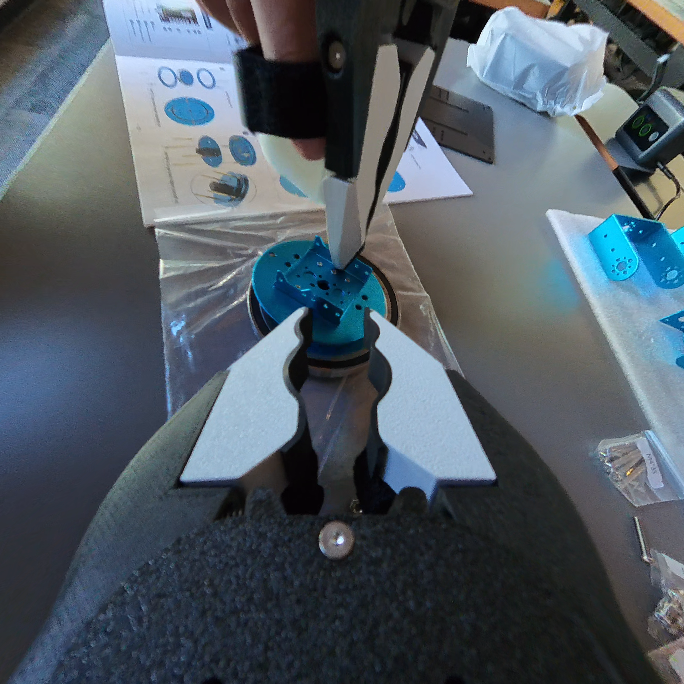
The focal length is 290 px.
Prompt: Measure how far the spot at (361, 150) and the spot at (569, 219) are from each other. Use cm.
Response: approx. 29.2 centimeters

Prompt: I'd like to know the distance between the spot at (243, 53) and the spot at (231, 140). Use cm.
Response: approx. 17.7 centimeters

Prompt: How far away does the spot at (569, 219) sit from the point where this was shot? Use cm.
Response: approx. 29.1 centimeters

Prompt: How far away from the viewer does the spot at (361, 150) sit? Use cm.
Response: approx. 10.9 centimeters

